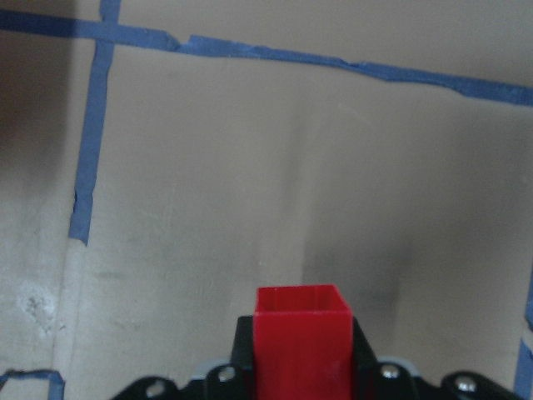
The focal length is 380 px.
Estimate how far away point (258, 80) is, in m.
0.194
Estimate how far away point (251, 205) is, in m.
0.196
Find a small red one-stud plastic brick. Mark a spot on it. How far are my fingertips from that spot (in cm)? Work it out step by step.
Where the fingertips would meet: pixel (297, 342), depth: about 16.0 cm
Small red one-stud plastic brick: pixel (302, 322), depth: about 12.4 cm
Forward = object depth - fingertip depth = 12.4 - 16.0 = -3.6 cm
Right of the fingertips: about -0.1 cm
Down from the fingertips: about -2.0 cm
Total distance = sqrt(forward^2 + right^2 + down^2) = sqrt((-3.6)^2 + (-0.1)^2 + (-2.0)^2) = 4.1 cm
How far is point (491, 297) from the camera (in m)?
0.199
